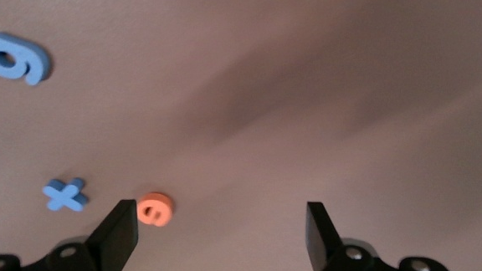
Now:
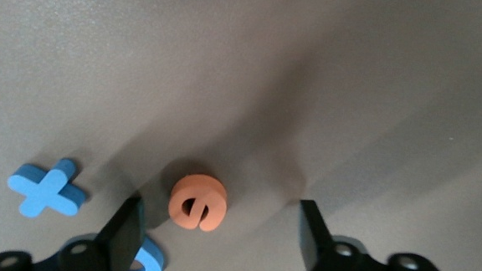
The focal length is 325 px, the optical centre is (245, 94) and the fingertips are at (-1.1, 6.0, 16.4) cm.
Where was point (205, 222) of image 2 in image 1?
[158, 221]
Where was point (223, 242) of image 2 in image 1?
[169, 234]
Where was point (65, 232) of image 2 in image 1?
[73, 221]
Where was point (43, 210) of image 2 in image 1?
[61, 207]
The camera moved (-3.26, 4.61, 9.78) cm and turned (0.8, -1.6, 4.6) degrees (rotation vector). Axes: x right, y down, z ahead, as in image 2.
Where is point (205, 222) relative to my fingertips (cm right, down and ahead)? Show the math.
In image 1: (158, 221)
Lens distortion: small
Corrected for the turn = (158, 221) rotated by (-0.8, 1.6, -4.6) degrees = (178, 232)
Disparity in x = 178 - 205 = -27 px
Pixels from centre = 178 - 245 = -67 px
Depth = (focal length * move right - pixels from centre * move ahead) / disparity = (325 * (-3.26) - (-67) * 9.78) / (-27) = (-1059.5 - (-655.26)) / (-27) = -404.24 / (-27) = 15.0 cm
Right of the camera = (x - centre x) * depth / focal length = (205 - 245) * 15.0 / 325 = -1.8 cm
Down from the camera = (y - centre y) * depth / focal length = (222 - 94) * 15.0 / 325 = 5.9 cm
From the fingertips = (right, down, depth) - fingertips = (-1.8, 5.9, 15.0) - (-1.1, 6.0, 16.4) = (-0.7, -0.1, -1.4) cm
Between the fingers? yes
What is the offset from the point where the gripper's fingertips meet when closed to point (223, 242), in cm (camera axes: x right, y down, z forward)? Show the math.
In image 1: (169, 234)
Lens distortion: small
Corrected for the turn = (169, 234) rotated by (-0.8, 1.6, -4.6) degrees = (190, 244)
Disparity in x = 190 - 223 = -33 px
Pixels from centre = 190 - 245 = -55 px
Depth = (focal length * move right - pixels from centre * move ahead) / disparity = (325 * (-3.26) - (-55) * 9.78) / (-33) = (-1059.5 - (-537.9)) / (-33) = -521.6 / (-33) = 15.8 cm
Right of the camera = (x - centre x) * depth / focal length = (223 - 245) * 15.8 / 325 = -1.1 cm
Down from the camera = (y - centre y) * depth / focal length = (242 - 94) * 15.8 / 325 = 7.2 cm
From the fingertips = (right, down, depth) - fingertips = (-1.1, 7.2, 15.8) - (-1.1, 6.0, 16.4) = (0.0, 1.2, -0.6) cm
Between the fingers? maybe
